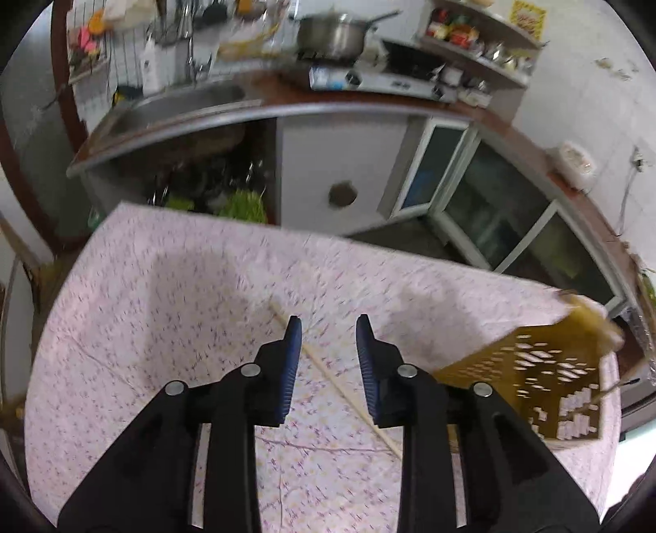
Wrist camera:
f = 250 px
- What's the depth of point column 349, row 281 in this frame, in cm?
- 27.9 centimetres
- If you measured from the camera, would point column 415, row 247 or the pink flowered tablecloth @ column 164, row 307 be closer?
- the pink flowered tablecloth @ column 164, row 307
- Distance to point column 361, row 250 exceeds distance to the single pale chopstick @ column 340, row 388 by how much, in cm?
- 10.4 centimetres
